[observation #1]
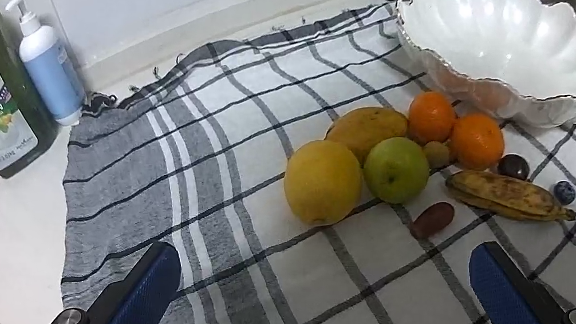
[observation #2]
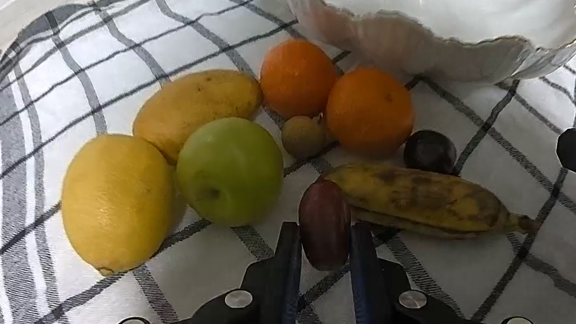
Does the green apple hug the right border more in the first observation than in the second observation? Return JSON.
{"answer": "yes"}
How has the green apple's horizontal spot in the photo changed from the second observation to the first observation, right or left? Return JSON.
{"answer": "right"}
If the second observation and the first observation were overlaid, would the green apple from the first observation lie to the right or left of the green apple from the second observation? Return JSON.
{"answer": "right"}
